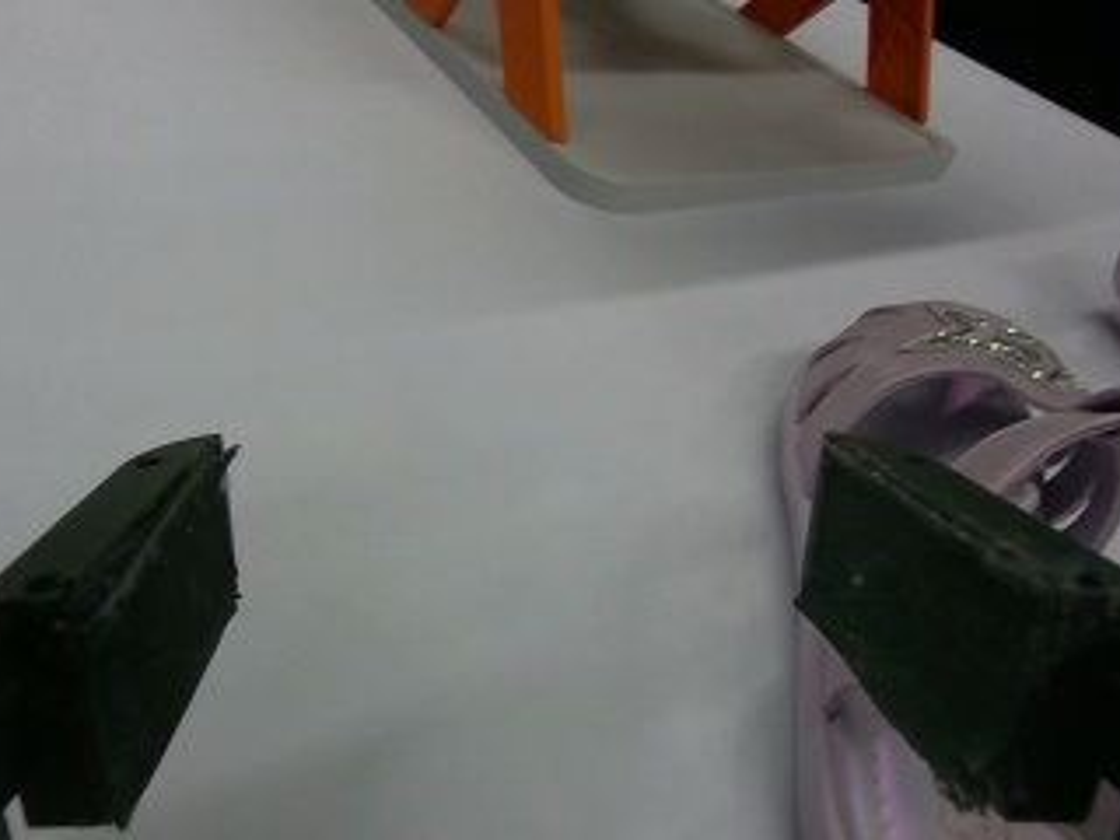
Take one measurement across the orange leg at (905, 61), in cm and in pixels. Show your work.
Physical size: about 2.9 cm
Edges: (869, 61), (929, 61)
Size in pixels = 929 - 869 = 60 px
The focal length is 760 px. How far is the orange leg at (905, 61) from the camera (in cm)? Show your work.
Depth = focal length * physical size / size in pixels = 760 * 2.9 / 60 = 36.7 cm
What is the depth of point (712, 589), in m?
0.175
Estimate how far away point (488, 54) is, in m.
0.346
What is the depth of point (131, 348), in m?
0.187
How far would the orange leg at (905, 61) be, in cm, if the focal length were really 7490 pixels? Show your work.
Depth = focal length * physical size / size in pixels = 7490 * 2.9 / 60 = 362.0 cm
